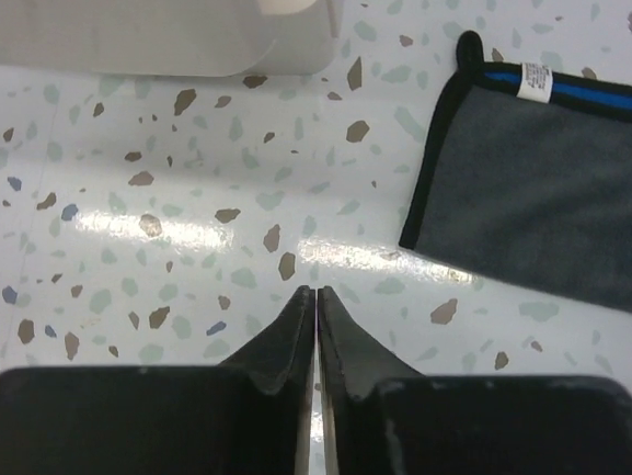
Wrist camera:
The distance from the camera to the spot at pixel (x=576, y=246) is 29 cm.
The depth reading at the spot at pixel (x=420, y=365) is 30 cm.
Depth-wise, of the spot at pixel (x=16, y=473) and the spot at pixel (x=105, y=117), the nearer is the spot at pixel (x=16, y=473).
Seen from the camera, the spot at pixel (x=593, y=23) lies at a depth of 31 cm.
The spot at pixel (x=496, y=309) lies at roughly 29 cm from the camera.
